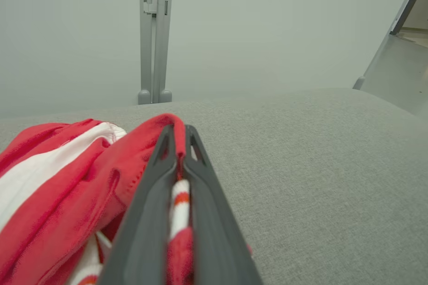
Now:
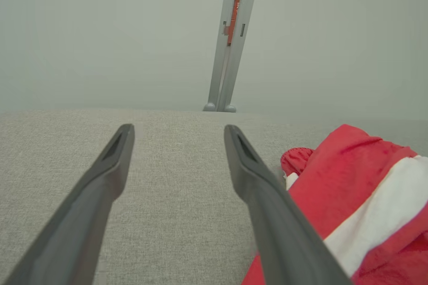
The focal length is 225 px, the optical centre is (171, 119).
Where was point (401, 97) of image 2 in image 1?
[320, 63]
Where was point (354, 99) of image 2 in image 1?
[281, 70]
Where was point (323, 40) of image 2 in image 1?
[248, 14]
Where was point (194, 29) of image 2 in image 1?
[111, 9]
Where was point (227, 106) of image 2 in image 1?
[162, 91]
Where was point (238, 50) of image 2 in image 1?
[164, 30]
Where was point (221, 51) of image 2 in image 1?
[147, 31]
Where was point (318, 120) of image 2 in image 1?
[245, 101]
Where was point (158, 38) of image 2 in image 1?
[70, 22]
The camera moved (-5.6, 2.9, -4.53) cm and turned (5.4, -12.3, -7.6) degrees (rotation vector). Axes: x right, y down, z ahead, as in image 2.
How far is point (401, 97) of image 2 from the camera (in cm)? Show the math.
In image 1: (320, 63)
Lens distortion: too large to triangulate
Depth by eye ≈ 77.4 cm
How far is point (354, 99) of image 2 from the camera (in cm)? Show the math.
In image 1: (281, 70)
Lens distortion: small
With the camera's turn undone = (281, 70) rotated by (-5.4, 12.3, 7.6) degrees = (352, 107)
Parallax in y = 107 - 99 = 8 px, too small to triangulate
Depth by eye ≈ 77.5 cm
